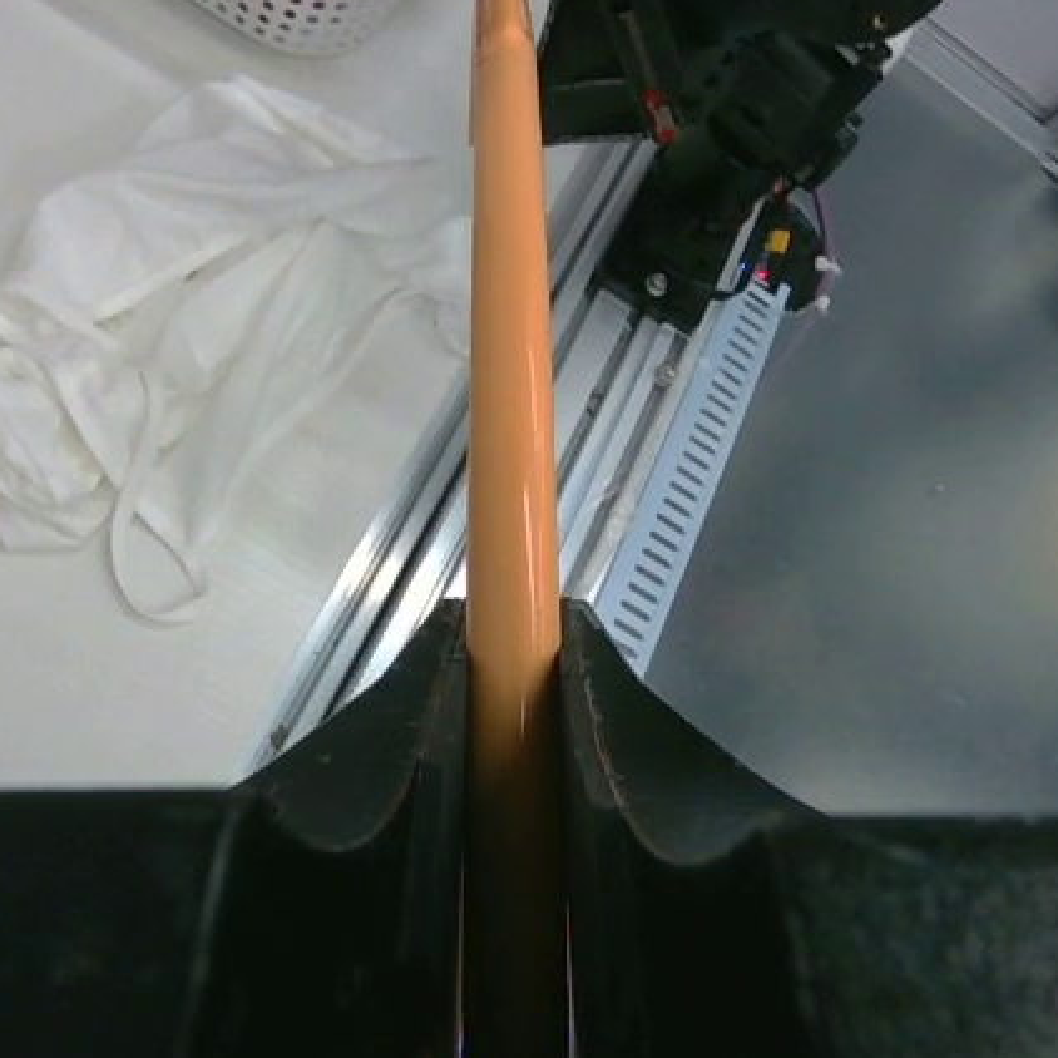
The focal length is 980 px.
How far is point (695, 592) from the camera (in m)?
0.526
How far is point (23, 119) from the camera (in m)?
0.469
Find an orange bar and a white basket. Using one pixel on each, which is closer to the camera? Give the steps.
Orange bar: at (512, 560), depth ≈ 12.0 cm
White basket: at (302, 3), depth ≈ 48.6 cm
Depths: 12.0 < 48.6
Closer: orange bar
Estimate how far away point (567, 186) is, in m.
0.587
